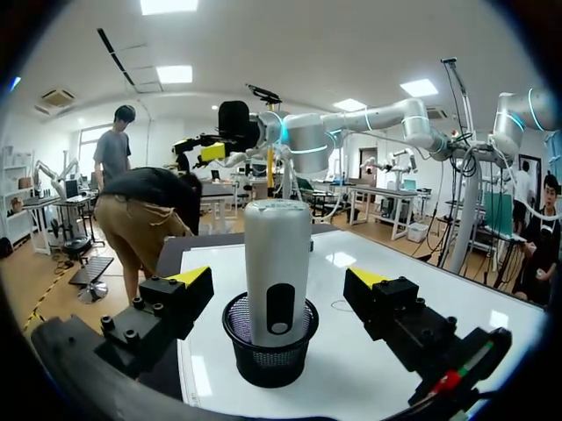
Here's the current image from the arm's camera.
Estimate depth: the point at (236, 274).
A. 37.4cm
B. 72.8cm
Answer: A
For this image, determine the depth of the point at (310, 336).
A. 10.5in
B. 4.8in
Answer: B
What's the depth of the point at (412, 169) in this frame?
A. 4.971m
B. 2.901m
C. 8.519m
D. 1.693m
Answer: B
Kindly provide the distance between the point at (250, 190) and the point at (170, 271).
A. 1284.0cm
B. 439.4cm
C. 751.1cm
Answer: B
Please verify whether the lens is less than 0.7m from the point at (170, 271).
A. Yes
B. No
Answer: A
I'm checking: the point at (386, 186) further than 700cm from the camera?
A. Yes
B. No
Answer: B
